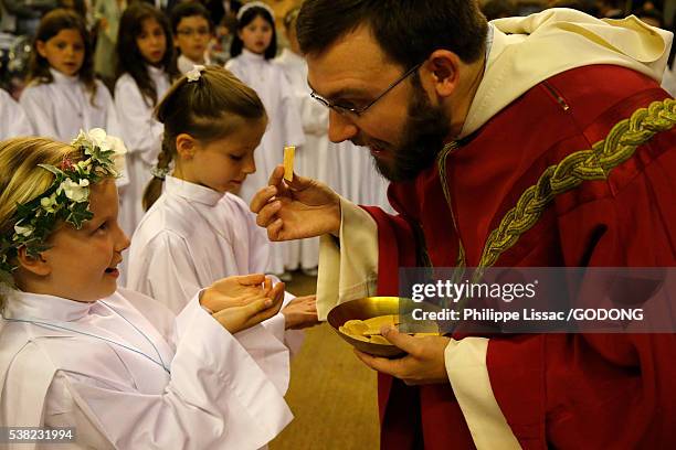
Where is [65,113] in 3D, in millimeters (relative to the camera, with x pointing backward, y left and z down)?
(-5324, 1835, -756)

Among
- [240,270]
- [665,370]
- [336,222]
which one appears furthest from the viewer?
[240,270]

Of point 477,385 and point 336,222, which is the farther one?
point 336,222

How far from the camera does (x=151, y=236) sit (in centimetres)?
267

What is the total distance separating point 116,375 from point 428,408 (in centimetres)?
73

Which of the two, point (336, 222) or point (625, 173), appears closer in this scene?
point (625, 173)

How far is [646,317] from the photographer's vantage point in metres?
1.48

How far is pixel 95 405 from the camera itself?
1729mm

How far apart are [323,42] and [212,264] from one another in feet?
4.30

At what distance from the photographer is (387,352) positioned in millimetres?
1690

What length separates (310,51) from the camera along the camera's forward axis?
5.77 feet

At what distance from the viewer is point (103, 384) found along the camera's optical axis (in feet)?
5.83

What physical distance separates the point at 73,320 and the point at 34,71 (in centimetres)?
400

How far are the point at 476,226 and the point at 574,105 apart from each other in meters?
0.37

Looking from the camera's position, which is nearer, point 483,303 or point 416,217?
point 483,303

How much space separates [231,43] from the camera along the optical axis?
683cm

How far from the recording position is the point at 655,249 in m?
1.46

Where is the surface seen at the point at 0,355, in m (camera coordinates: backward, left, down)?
(-1.76, 0.75, 0.29)

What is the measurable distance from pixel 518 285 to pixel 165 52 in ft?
14.5

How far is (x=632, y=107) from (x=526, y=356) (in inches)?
21.2

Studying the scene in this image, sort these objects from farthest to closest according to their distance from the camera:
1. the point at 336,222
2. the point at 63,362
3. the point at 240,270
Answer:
the point at 240,270 → the point at 336,222 → the point at 63,362

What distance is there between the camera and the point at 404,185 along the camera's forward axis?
218 centimetres

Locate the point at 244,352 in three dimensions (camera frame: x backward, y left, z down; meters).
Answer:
(-1.98, 0.23, 0.32)
